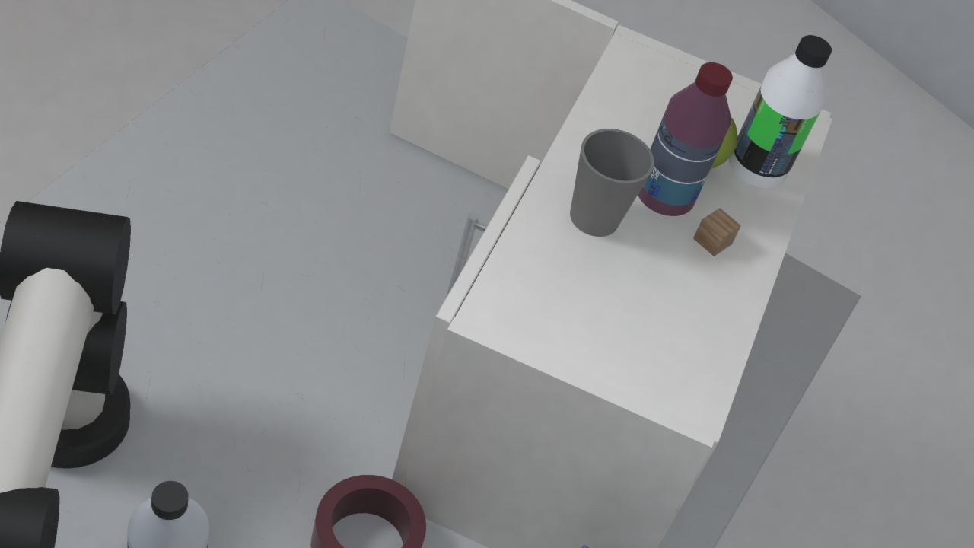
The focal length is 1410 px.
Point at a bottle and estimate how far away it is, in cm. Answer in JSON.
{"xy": [782, 115], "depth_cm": 131.2}
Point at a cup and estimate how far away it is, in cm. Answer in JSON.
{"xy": [603, 193], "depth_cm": 124.4}
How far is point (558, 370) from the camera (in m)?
1.189
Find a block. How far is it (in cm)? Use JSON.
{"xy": [717, 231], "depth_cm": 129.3}
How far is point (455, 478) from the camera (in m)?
1.342
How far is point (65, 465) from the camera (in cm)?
136.0
